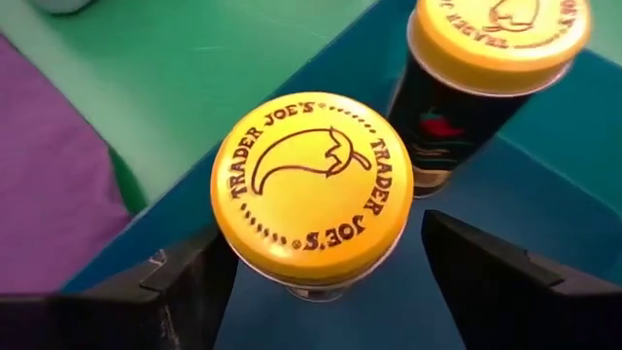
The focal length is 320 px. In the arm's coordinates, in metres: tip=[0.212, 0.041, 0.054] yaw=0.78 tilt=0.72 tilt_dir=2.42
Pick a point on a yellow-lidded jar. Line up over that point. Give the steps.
Yellow-lidded jar: pixel (312, 174)
Spot straight below the gripper: (340, 227)
Gap right in the image ≈ -0.007 m
Gap up in the image ≈ 0.004 m
Image right, in the arm's axes = (cos(yaw), sin(yaw)) = (cos(0.78), sin(0.78)) = (0.711, 0.703)
Image up, in the arm's axes = (-sin(yaw), cos(yaw)) = (-0.703, 0.711)
Move = gap right * image right + gap up * image up = -0.007 * (0.711, 0.703) + 0.004 * (-0.703, 0.711) = (-0.008, -0.002) m
Target = tip + move = (0.212, 0.041) + (-0.008, -0.002) = (0.204, 0.039) m
Length of the move = sqrt((-0.008)^2 + (-0.002)^2) = 0.008 m
Lined up already (within 0.02 m)? 0.008 < 0.02, so yes
